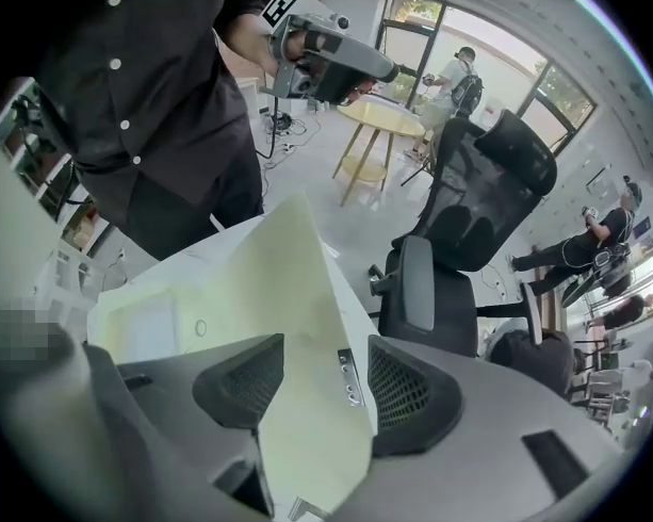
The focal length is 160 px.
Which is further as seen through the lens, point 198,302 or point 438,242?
point 438,242

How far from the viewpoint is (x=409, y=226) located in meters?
1.329

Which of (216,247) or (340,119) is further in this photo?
(340,119)

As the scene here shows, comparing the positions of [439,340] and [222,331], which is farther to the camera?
[439,340]

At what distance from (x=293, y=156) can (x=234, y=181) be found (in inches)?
61.61

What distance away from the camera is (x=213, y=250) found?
0.292 metres

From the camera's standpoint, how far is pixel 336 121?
6.791 feet

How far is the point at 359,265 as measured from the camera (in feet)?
3.686

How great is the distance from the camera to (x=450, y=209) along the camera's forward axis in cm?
49.7

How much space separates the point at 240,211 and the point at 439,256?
2.587 feet

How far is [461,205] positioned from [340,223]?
0.878 metres

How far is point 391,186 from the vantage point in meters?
1.516

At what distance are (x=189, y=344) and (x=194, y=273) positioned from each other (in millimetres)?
137

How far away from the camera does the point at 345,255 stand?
114.5 centimetres

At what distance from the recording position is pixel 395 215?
135.7 cm

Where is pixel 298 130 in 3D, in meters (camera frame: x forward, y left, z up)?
(1.826, 0.378, 1.777)

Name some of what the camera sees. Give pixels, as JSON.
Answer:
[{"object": "small metal hinge", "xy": [348, 377]}]

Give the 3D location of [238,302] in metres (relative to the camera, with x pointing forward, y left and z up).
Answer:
(0.257, 0.154, -0.072)
